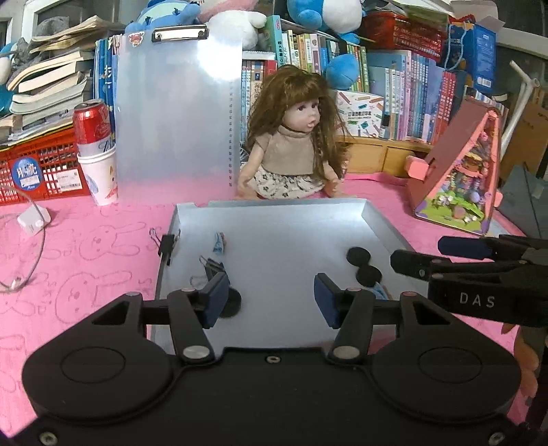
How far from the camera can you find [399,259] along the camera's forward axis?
0.600 feet

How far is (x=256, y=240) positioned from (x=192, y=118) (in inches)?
8.98

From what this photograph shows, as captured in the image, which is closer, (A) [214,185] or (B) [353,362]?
(B) [353,362]

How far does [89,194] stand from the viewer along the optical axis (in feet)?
1.358

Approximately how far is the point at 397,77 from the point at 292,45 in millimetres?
243

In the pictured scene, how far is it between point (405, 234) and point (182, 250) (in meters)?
0.343

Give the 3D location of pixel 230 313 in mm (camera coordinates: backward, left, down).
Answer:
(-234, 41, 95)

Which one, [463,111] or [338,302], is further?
[463,111]

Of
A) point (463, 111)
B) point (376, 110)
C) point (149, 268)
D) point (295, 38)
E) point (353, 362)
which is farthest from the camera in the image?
point (376, 110)

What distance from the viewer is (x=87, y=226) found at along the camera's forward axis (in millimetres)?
332

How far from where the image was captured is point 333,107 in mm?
413

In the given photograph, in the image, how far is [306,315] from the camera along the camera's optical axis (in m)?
0.246

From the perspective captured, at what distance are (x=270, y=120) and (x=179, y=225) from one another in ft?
0.704

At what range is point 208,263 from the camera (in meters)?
0.277

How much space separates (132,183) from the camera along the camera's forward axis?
39.1 centimetres

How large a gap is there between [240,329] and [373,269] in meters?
0.178

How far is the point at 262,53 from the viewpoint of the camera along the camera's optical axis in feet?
1.327

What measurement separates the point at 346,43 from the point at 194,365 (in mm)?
596

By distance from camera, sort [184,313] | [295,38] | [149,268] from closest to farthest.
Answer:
[184,313]
[149,268]
[295,38]

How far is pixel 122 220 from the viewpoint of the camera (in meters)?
0.355

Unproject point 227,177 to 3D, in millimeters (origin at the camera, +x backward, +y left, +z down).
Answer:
(-422, 76, -65)

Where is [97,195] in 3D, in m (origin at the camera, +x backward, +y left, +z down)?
(-0.374, 0.312, -0.037)

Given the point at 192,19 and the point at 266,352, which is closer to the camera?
the point at 266,352
